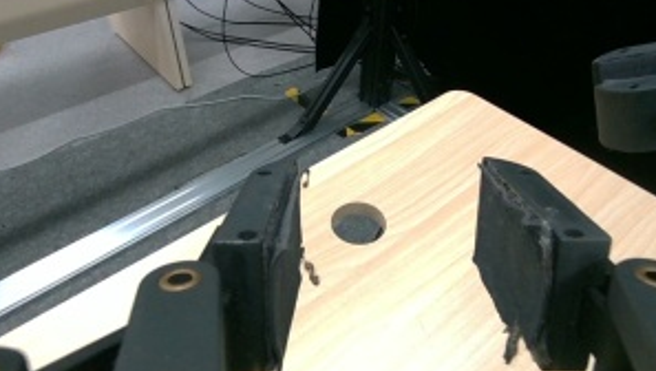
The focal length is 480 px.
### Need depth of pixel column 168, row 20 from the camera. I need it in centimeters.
145.7 cm

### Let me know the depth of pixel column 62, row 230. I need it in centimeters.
120.8 cm

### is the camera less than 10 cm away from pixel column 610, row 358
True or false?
True

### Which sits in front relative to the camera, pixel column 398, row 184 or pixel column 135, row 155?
Pixel column 398, row 184

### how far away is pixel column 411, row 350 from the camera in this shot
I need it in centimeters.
34.8 cm

